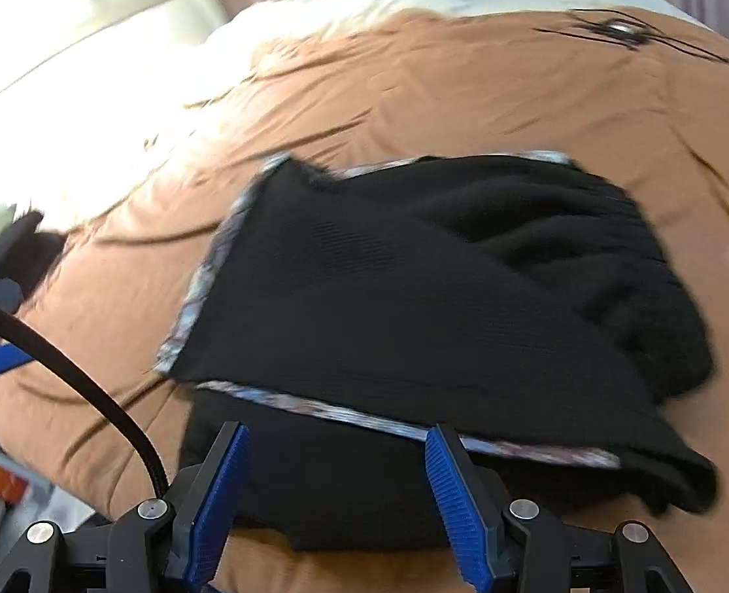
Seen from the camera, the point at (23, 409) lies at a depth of 31.0 centimetres.
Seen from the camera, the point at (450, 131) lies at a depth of 39.4 centimetres.
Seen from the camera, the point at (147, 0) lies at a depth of 107.6 centimetres.
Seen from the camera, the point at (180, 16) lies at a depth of 121.6 centimetres.
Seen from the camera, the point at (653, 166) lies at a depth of 28.1 centimetres.
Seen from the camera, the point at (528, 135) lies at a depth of 35.4 centimetres.
